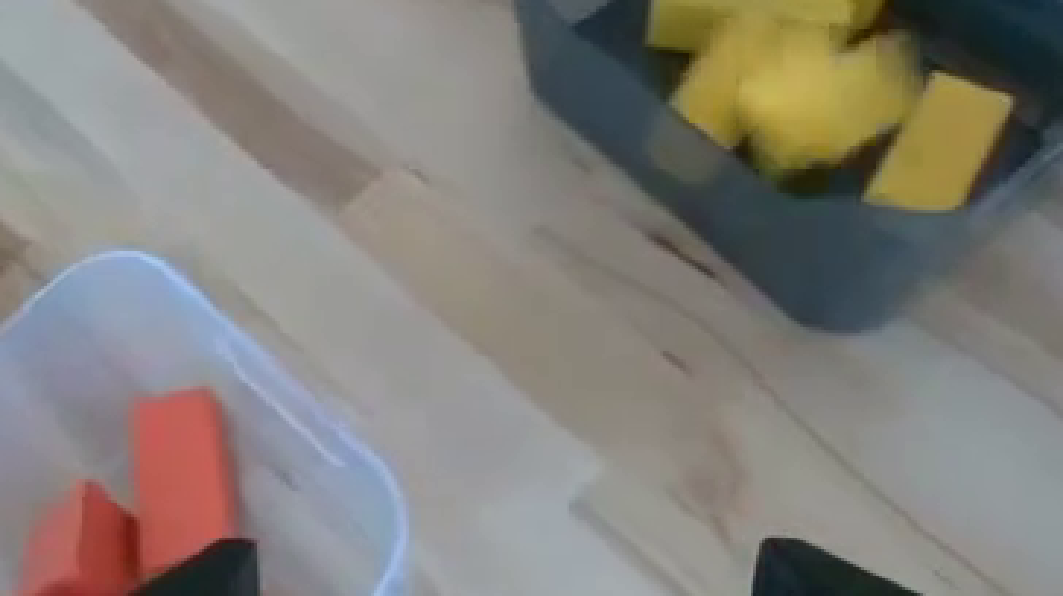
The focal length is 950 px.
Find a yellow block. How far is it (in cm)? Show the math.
Location: (938, 153)
Opposite edges: (902, 128), (979, 169)
Size in pixels = √((979 − 902)² + (169 − 128)²) = 87 px
True size ≈ 3.0 cm
Distance from the camera = focal length × true size / size in pixels = 950 × 3.0 / 87 = 32.8 cm
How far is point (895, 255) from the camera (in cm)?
27.2
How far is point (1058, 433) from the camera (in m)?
0.303
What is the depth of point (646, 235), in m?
0.354
